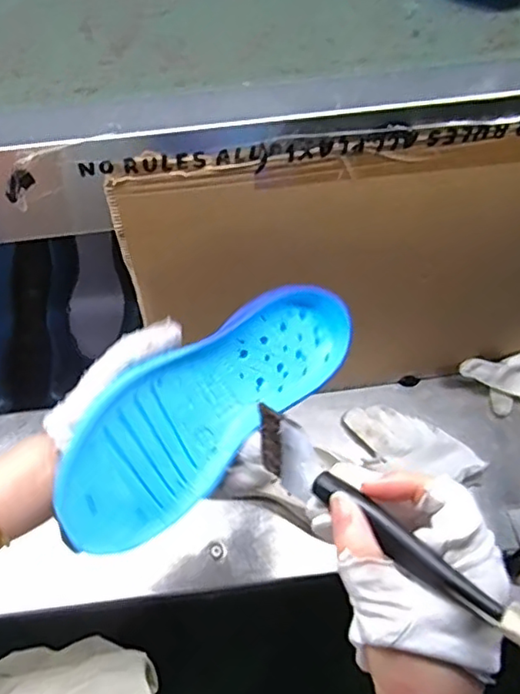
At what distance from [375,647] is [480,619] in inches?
1.91

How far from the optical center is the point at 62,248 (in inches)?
34.06

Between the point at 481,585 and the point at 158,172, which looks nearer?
the point at 481,585

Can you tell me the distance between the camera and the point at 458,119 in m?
0.44

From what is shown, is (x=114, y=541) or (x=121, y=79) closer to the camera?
(x=114, y=541)

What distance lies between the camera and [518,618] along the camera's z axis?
10.77 inches

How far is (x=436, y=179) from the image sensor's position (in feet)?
1.58

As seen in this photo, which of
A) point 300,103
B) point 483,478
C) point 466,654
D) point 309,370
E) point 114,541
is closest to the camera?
point 466,654

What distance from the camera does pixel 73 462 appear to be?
0.35m

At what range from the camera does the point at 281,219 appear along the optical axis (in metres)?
0.48

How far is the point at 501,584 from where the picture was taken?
0.948 ft

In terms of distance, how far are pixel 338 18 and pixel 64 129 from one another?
0.25 m

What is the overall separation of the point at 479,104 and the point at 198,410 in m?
0.30

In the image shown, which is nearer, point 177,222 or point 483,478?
point 177,222

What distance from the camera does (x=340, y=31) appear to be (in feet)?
1.55

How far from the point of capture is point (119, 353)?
1.324 ft

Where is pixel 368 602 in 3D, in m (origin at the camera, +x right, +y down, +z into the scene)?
(0.048, 0.117, 0.284)

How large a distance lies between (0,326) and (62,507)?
57.6cm

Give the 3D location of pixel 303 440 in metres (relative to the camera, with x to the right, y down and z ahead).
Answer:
(0.023, 0.052, 0.337)

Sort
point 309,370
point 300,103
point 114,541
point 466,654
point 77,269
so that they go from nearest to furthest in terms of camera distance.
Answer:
point 466,654 < point 114,541 < point 300,103 < point 309,370 < point 77,269

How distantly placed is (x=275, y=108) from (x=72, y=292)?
1.699 feet

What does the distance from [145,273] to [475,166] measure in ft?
0.92

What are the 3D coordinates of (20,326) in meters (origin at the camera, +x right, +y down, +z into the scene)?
(-0.407, -0.034, 0.960)
